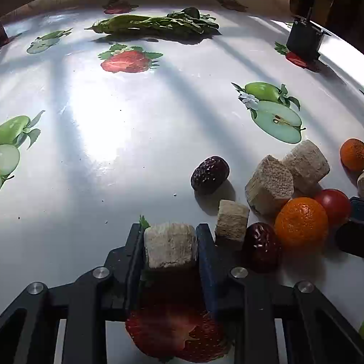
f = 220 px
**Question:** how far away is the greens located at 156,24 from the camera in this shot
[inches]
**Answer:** roughly 11 in

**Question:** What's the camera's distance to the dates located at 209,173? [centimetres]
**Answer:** roughly 14 cm

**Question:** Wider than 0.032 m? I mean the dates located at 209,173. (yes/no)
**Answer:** no

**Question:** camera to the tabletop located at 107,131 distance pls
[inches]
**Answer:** roughly 7 in

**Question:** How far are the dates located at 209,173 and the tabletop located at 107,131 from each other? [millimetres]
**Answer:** roughly 90 mm

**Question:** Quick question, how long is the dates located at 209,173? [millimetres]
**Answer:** roughly 28 mm

